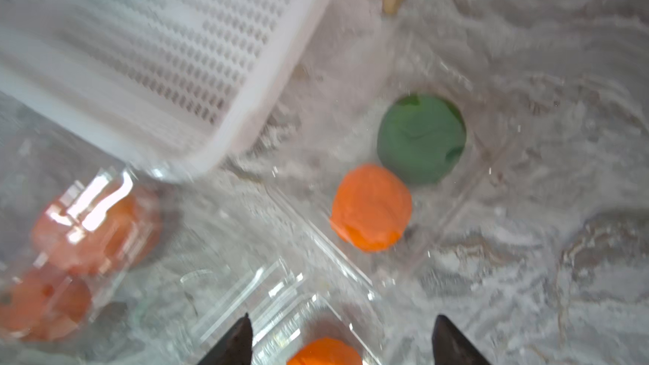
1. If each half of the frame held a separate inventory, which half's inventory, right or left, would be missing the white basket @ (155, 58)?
Right.
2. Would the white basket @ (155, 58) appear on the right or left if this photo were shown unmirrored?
Left.
